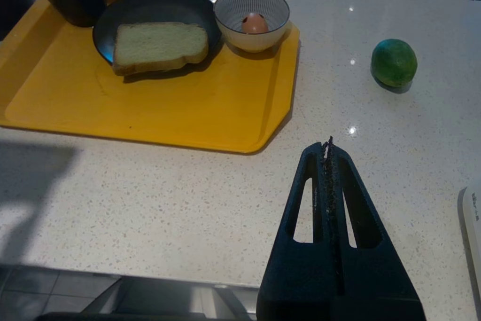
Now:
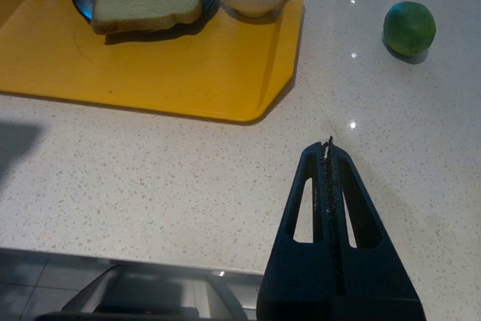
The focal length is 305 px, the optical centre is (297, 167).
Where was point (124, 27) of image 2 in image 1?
[141, 68]
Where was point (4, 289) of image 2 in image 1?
[22, 296]
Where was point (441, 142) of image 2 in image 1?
[422, 167]
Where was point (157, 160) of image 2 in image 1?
[172, 188]
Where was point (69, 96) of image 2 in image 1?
[95, 132]
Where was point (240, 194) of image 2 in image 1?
[245, 218]
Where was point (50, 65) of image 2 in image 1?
[76, 103]
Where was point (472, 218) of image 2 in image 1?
[448, 235]
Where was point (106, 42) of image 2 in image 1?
[125, 81]
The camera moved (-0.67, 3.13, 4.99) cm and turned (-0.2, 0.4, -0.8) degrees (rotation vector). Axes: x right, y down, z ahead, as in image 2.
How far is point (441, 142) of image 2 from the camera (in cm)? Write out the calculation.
In image 1: (422, 167)
Lens distortion: small
Corrected for the turn = (422, 167) rotated by (0.2, -0.4, 0.8) degrees = (420, 168)
Shift in y = 168 − 142 = 26 px
Pixels from centre = 168 − 167 = 1 px
Depth = (focal length × move down − pixels from centre × move ahead) ÷ shift = (305 × 3.13 − 1 × 4.99) ÷ 26 = (954.65 − 4.99) ÷ 26 = 949.66 ÷ 26 = 36.5 cm
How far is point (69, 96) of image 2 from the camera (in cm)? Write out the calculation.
In image 1: (95, 132)
Lens distortion: small
Corrected for the turn = (95, 132) rotated by (0.2, -0.4, 0.8) degrees = (92, 128)
Shift in y = 128 − 96 = 32 px
Pixels from centre = 128 − 167 = -39 px
Depth = (focal length × move down − pixels from centre × move ahead) ÷ shift = (305 × 3.13 − (-39) × 4.99) ÷ 32 = (954.65 − (-194.61)) ÷ 32 = 1149.26 ÷ 32 = 35.9 cm
